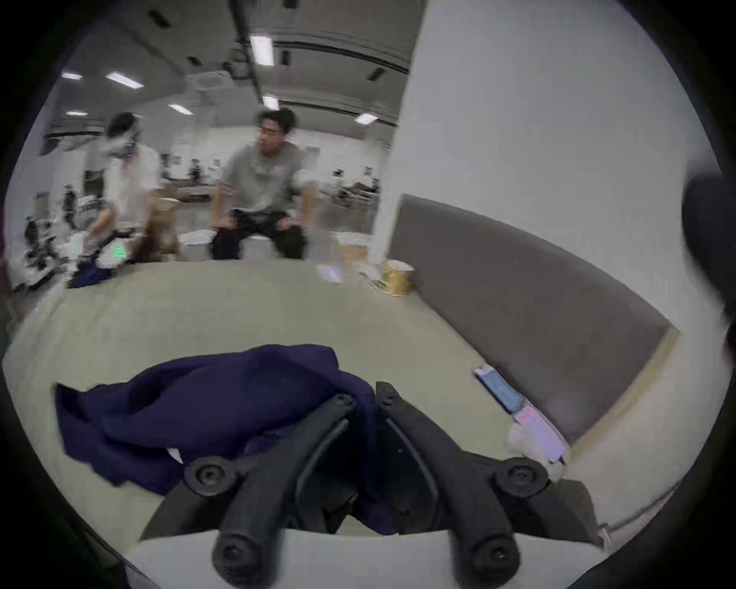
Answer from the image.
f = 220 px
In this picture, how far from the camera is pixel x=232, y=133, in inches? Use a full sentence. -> Along the camera's viewing axis, pixel x=232, y=133 is 192.5 inches out.
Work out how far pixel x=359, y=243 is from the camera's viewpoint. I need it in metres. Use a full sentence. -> The estimated depth of pixel x=359, y=243 from the camera is 3.166 metres.
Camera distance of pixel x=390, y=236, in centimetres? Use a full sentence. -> The distance between the lens and pixel x=390, y=236 is 106.6 centimetres.
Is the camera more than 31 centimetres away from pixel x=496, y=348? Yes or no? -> yes
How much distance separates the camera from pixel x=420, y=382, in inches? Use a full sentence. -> Measured from the camera, pixel x=420, y=382 is 18.5 inches away.
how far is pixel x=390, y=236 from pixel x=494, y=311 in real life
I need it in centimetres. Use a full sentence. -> Going straight from pixel x=494, y=311 to pixel x=390, y=236 covers 66.3 centimetres.
